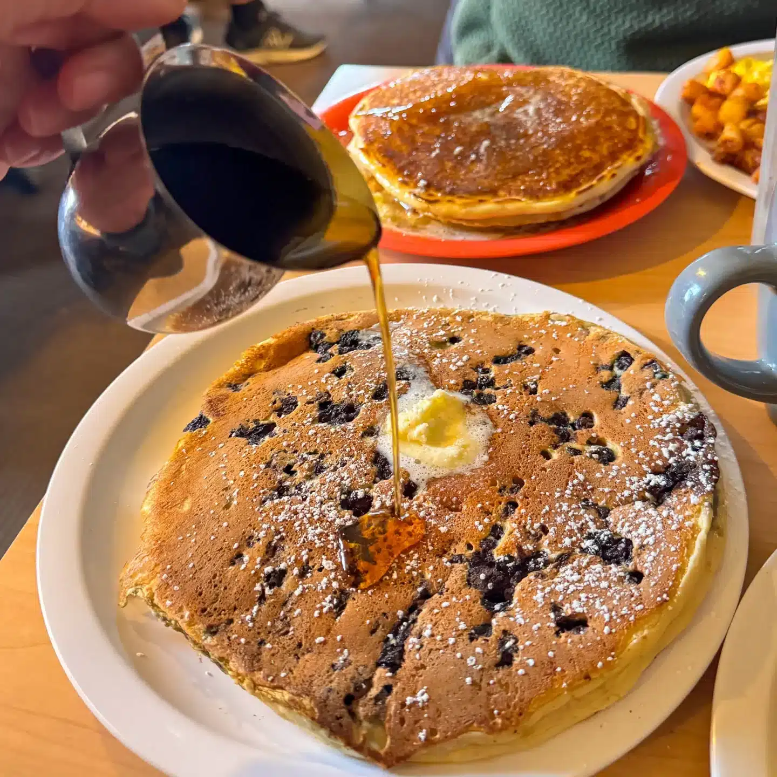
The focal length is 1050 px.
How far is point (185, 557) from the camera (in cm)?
46.7
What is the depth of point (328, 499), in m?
0.478
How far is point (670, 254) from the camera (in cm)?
60.9
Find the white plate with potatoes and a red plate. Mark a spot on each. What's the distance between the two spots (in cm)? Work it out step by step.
White plate with potatoes: at (723, 110), depth ≈ 64.9 cm
Red plate: at (563, 236), depth ≈ 60.1 cm
Gap in the image plane ≈ 13.6 cm
Depth gap = 64.9 − 60.1 = 4.8 cm
Straight-line distance = √(gap in the image plane² + depth gap²) = √(13.6² + 4.8²) = 14.4 cm
